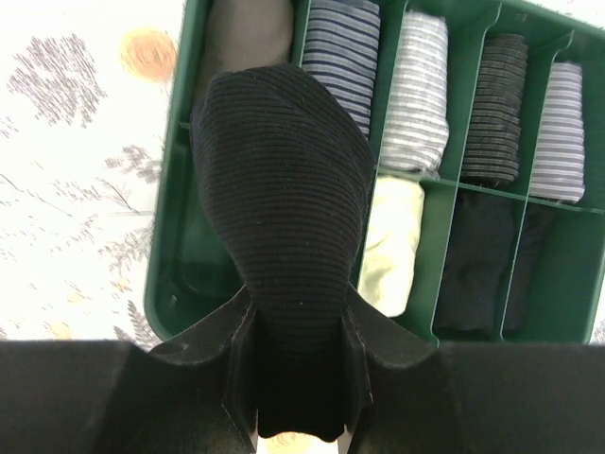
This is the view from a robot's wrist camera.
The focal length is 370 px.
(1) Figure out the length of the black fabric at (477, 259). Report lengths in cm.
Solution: Looks like 9.7 cm.
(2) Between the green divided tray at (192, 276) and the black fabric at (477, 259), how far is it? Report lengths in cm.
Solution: 20.0 cm or so.
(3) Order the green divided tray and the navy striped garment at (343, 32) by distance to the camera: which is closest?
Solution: The navy striped garment is closer.
